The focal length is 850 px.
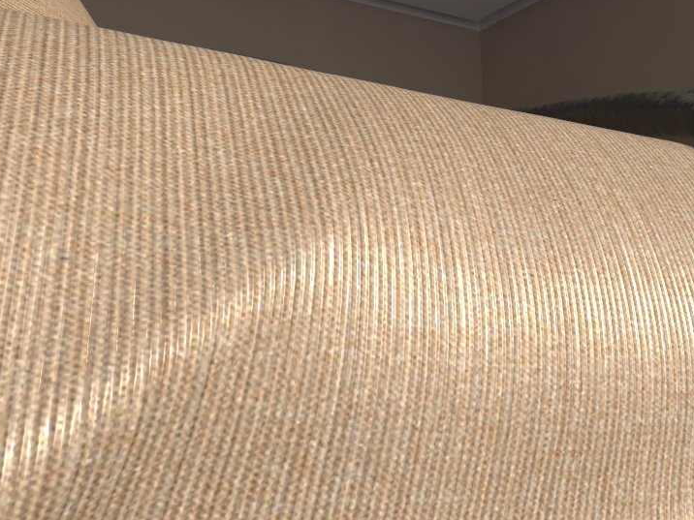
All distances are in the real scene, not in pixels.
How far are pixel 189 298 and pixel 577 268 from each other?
0.49 ft

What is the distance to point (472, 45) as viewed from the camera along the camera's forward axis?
4558 millimetres

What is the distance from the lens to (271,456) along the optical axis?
0.24 meters

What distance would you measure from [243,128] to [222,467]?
11cm

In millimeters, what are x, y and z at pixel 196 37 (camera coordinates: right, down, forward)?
(-681, -1015, 3903)

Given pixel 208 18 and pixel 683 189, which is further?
pixel 208 18

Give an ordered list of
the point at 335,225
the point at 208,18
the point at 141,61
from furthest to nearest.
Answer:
the point at 208,18
the point at 141,61
the point at 335,225

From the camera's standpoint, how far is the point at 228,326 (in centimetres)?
23

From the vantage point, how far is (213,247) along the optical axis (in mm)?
239

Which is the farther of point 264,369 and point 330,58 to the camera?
point 330,58

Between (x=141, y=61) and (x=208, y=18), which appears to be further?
(x=208, y=18)

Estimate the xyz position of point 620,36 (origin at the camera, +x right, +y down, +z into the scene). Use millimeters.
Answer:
(1254, -1025, 3776)

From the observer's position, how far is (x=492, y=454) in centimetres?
27

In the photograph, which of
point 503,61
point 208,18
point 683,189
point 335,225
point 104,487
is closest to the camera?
point 104,487

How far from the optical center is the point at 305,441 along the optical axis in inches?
9.5

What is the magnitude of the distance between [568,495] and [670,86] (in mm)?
3593

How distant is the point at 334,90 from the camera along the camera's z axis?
33 centimetres

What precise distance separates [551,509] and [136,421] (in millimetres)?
145

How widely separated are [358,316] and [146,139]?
0.27ft

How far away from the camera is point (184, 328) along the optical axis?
0.22 metres

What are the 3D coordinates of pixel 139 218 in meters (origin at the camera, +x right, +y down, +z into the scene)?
(-0.06, -0.01, 0.24)

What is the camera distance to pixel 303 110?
304mm

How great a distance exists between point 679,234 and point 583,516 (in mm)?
129
